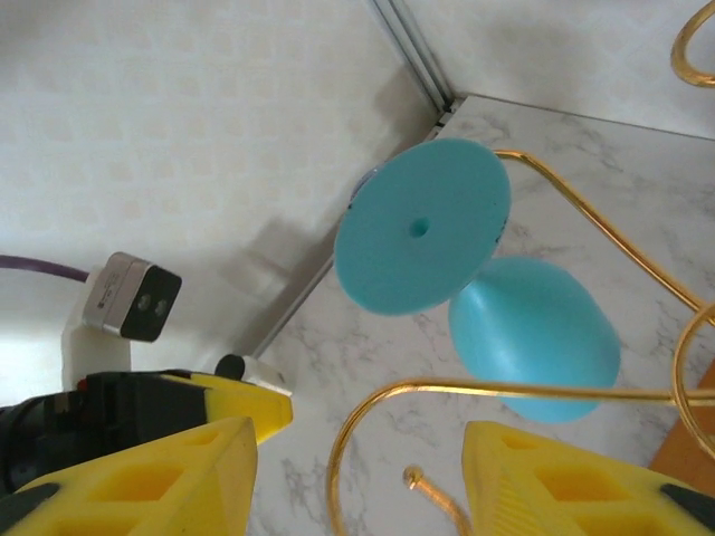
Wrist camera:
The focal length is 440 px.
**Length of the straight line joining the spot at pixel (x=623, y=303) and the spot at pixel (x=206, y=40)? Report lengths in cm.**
54.9 cm.

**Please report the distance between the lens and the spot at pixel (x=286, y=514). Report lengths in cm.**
53.0 cm.

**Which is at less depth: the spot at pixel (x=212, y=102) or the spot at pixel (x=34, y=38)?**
The spot at pixel (x=34, y=38).

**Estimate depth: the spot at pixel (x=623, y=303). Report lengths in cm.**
43.1 cm.

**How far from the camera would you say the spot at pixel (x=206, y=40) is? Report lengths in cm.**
52.4 cm.

